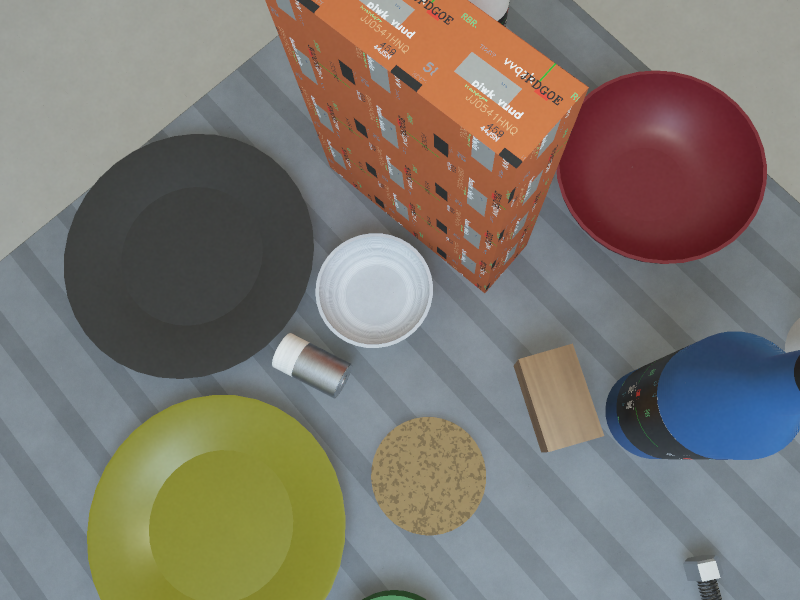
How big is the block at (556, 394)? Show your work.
Actual size ~ 7.6 cm
Endpoints: (543, 352), (572, 444)
Size in the image = sqrt((572 - 543)**2 + (444 - 352)**2) = 96 px
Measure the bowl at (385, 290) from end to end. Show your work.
Actual size ~ 10.2 cm
Endpoints: (316, 290), (432, 290)
Size in the image = 432 - 316 = 116 px
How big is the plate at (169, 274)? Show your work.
Actual size ~ 23.0 cm
Endpoints: (98, 346), (279, 165)
Size in the image = sqrt((279 - 98)**2 + (346 - 165)**2) = 256 px
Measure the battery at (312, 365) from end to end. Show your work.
Actual size ~ 6.4 cm
Endpoints: (278, 348), (345, 382)
Size in the image = sqrt((345 - 278)**2 + (382 - 348)**2) = 75 px
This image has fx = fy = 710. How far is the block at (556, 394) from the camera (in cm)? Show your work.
Depth = focal length * actual size / size in the image = 710 * 7.6 / 96 = 56.2 cm
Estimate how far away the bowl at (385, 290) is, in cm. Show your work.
Depth = focal length * actual size / size in the image = 710 * 10.2 / 116 = 62.4 cm
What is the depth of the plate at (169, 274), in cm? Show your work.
Depth = focal length * actual size / size in the image = 710 * 23.0 / 256 = 63.8 cm
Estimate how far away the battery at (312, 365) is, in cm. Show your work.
Depth = focal length * actual size / size in the image = 710 * 6.4 / 75 = 60.6 cm
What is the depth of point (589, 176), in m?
0.64
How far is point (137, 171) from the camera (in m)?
0.67
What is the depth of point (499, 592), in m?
0.58
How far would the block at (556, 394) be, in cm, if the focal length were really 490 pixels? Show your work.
Depth = focal length * actual size / size in the image = 490 * 7.6 / 96 = 38.8 cm
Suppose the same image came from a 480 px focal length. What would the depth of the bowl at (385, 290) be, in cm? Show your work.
Depth = focal length * actual size / size in the image = 480 * 10.2 / 116 = 42.2 cm
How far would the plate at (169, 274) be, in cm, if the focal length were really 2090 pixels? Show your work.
Depth = focal length * actual size / size in the image = 2090 * 23.0 / 256 = 187.8 cm
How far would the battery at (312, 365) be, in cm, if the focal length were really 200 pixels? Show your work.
Depth = focal length * actual size / size in the image = 200 * 6.4 / 75 = 17.1 cm
